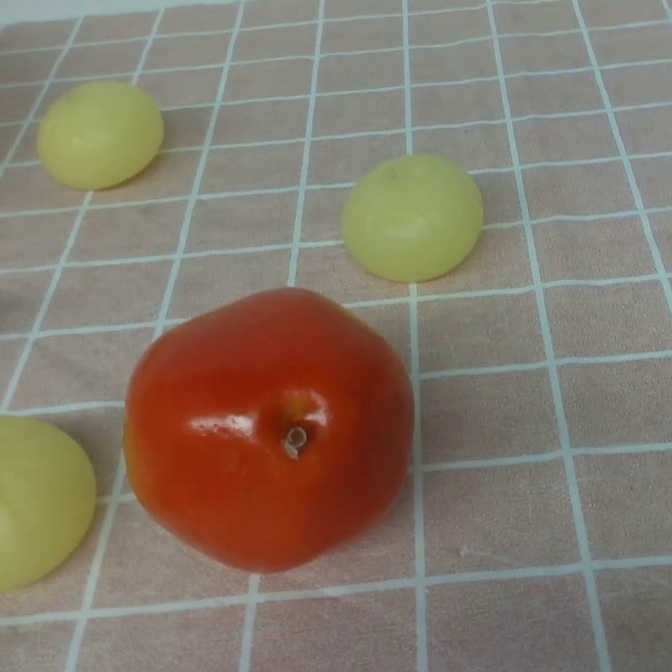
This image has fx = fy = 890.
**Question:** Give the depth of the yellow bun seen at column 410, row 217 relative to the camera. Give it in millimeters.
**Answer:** The depth is 320 millimeters.

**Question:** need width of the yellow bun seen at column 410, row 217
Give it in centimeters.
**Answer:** roughly 5.3 centimeters

